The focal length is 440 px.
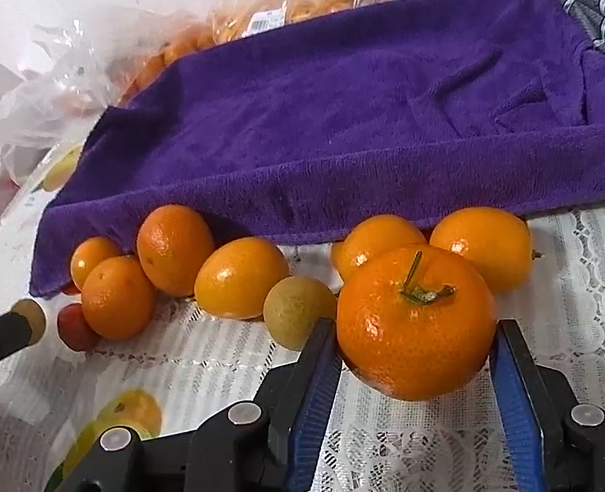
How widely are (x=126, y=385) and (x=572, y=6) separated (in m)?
0.34

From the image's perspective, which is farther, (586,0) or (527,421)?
(586,0)

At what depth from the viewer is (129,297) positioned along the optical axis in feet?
0.65

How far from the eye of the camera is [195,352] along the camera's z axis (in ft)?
0.61

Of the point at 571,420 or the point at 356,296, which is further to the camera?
the point at 356,296

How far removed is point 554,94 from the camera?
0.607 feet

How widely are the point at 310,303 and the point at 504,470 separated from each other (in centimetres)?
8.4

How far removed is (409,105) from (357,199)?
9.4 cm

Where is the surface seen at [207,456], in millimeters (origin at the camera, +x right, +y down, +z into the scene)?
(-18, 36, 70)

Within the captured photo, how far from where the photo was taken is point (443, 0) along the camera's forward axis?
279mm

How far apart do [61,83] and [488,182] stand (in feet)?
1.40

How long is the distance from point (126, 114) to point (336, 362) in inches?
11.40

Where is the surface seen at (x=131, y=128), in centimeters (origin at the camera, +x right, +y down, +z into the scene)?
(-14.1, -8.9, 32.7)

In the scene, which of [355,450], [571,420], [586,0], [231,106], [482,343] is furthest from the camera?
[231,106]

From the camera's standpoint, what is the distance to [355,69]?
30.0 centimetres

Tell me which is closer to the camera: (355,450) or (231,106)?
(355,450)

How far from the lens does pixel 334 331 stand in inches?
4.56

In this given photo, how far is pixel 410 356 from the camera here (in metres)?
0.10

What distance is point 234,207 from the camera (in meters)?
0.20

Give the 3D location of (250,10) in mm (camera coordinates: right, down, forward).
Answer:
(-69, -251, 431)

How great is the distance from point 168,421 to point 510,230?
151mm

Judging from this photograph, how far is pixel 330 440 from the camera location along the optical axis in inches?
5.36

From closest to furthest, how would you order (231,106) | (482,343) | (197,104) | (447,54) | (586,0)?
(482,343), (586,0), (447,54), (231,106), (197,104)
